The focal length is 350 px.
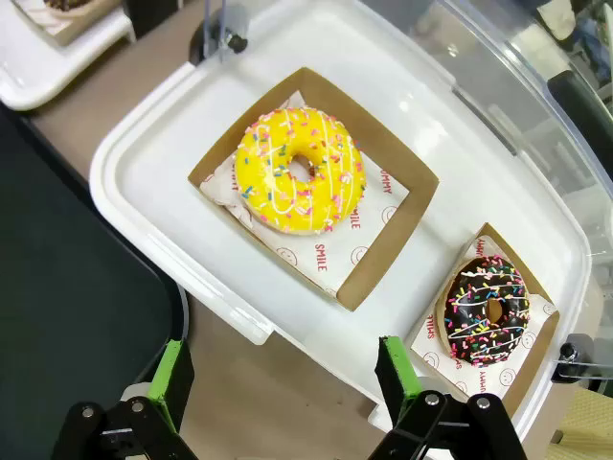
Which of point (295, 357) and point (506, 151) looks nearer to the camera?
point (295, 357)

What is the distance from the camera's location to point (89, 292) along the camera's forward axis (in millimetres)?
216

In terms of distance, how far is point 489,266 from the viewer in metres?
0.250

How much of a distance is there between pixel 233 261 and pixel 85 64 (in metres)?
0.209

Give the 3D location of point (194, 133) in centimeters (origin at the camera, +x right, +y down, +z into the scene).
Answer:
(-8.5, -7.9, 24.7)

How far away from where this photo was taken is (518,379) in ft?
0.879

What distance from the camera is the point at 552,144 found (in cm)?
28.6

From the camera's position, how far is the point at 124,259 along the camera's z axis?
226 mm

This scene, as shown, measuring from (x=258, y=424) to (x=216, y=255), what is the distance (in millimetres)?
129

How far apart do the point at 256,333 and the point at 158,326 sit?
7.3 cm

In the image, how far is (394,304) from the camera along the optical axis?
266 mm

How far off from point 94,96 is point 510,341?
1.330 feet

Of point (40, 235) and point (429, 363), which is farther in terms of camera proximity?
point (429, 363)

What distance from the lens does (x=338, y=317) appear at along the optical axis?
25.2cm

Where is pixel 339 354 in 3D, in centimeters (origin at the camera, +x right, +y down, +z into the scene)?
(2.4, 8.6, 24.3)

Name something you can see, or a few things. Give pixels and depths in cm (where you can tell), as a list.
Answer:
- dark sprinkled donut [486, 309]: 24.6 cm
- yellow donut [298, 171]

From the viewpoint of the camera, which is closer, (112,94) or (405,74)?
(112,94)

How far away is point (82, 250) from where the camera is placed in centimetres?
21.9
